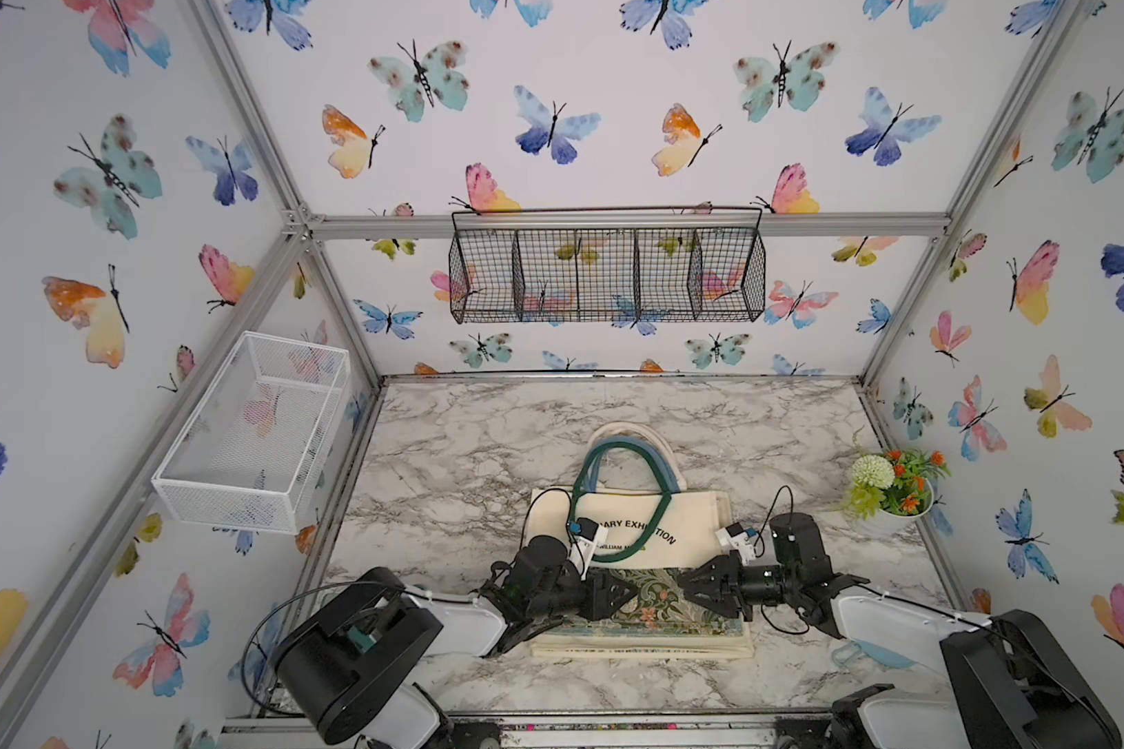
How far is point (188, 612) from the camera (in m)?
0.73
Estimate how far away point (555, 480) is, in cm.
106.1
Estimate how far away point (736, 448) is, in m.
1.11
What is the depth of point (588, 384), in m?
1.24
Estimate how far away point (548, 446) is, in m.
1.12
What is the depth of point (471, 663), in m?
0.84
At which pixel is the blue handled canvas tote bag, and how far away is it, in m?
(595, 468), 1.036 m
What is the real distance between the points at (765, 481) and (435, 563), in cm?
66.5
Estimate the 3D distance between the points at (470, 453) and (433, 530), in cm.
18.7
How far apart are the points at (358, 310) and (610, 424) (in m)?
0.60
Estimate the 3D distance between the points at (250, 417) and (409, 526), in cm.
33.6
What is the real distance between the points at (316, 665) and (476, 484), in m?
0.60
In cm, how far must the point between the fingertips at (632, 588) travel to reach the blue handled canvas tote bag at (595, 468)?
27.0
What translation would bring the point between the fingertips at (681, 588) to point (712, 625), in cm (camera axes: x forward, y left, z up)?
-1.2, -4.6, -5.5
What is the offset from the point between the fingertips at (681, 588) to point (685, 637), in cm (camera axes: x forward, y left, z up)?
1.9, -0.9, -8.5
